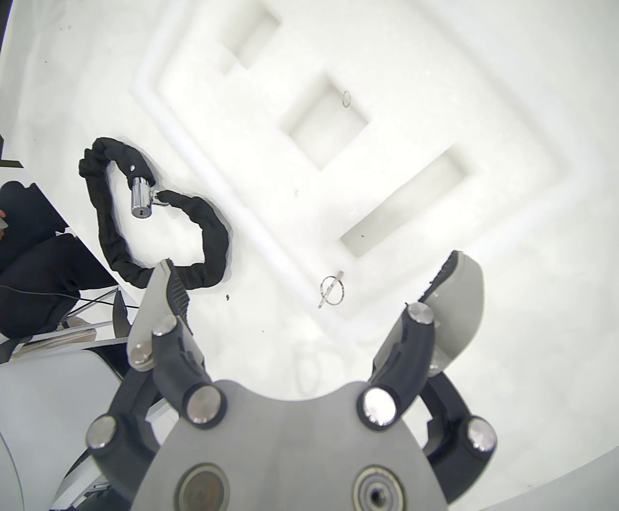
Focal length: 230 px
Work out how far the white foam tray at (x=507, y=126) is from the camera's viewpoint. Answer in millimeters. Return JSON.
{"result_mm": 126}
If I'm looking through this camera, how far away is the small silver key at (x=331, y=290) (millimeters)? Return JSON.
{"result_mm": 183}
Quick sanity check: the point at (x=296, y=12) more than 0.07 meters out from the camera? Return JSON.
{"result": true}
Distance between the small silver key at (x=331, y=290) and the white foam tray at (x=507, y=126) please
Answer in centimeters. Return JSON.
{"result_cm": 15.6}
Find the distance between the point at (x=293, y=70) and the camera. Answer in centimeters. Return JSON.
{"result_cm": 16.3}
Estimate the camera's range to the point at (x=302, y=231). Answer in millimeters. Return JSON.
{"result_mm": 182}
